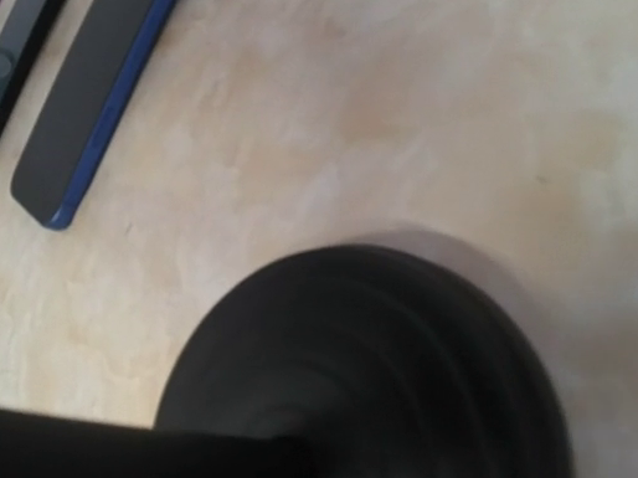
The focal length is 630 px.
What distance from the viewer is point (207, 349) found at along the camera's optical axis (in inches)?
6.58

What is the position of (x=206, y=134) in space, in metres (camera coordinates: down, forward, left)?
(-0.037, 0.220, 0.040)

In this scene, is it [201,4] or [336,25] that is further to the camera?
[201,4]

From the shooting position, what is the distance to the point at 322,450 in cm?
13.3

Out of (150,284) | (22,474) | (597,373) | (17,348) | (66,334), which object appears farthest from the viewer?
(17,348)

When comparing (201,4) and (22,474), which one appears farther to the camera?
(201,4)

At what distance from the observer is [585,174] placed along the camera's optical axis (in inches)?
5.18

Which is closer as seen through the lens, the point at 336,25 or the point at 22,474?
the point at 22,474

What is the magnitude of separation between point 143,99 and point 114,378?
0.115 meters

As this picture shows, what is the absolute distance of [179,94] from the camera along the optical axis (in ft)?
0.783

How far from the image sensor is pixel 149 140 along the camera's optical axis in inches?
9.54

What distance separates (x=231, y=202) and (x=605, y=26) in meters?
0.120

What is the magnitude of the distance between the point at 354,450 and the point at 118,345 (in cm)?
11.8

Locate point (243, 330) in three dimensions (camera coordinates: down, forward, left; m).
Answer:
(0.024, 0.161, 0.019)

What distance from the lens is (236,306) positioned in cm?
16.6

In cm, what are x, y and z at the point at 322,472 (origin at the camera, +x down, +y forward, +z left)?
(5.0, 13.1, -0.1)

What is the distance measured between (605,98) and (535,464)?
0.262 feet

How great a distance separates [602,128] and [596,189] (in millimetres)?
14

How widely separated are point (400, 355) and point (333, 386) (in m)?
0.017

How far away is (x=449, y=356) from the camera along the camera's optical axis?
0.126m

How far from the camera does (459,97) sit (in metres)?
0.158

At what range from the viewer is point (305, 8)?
207mm

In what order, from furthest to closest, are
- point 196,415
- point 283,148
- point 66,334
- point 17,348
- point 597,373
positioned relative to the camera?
point 17,348 > point 66,334 > point 283,148 > point 196,415 > point 597,373
